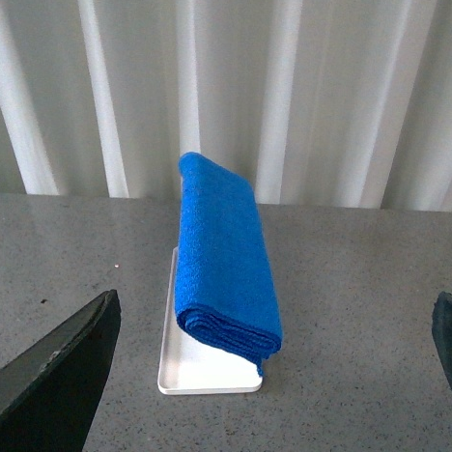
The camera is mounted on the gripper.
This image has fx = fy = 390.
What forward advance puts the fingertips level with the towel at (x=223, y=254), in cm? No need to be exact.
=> 22
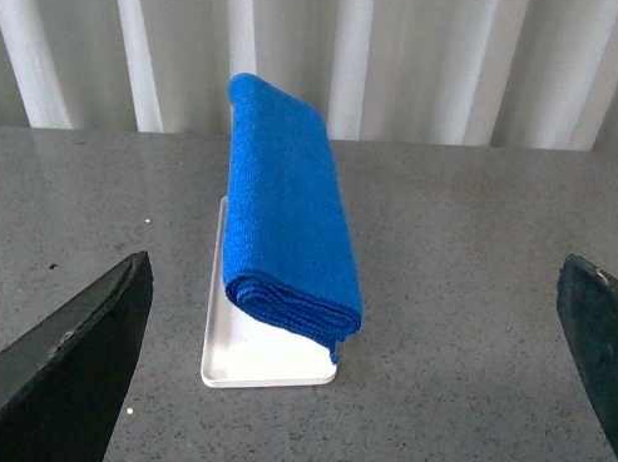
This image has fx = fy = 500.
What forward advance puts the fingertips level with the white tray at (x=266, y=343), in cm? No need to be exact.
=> 22
